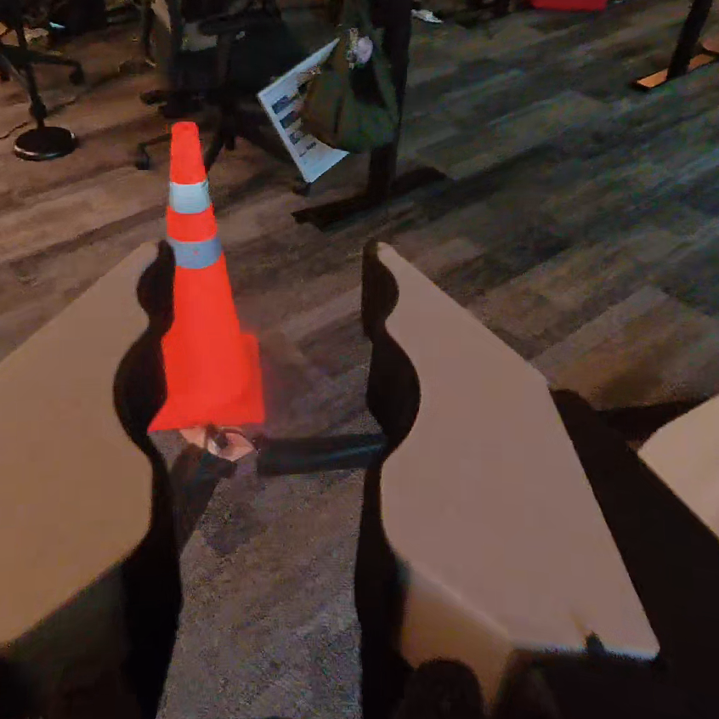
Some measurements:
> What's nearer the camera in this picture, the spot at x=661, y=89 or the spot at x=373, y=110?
spot at x=373, y=110
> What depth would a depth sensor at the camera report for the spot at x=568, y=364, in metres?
1.89
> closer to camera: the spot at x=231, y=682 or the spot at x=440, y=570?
spot at x=440, y=570
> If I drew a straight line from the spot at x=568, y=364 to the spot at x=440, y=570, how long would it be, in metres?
1.89
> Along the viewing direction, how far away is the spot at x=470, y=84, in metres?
3.20
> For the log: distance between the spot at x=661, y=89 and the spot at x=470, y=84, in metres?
0.85
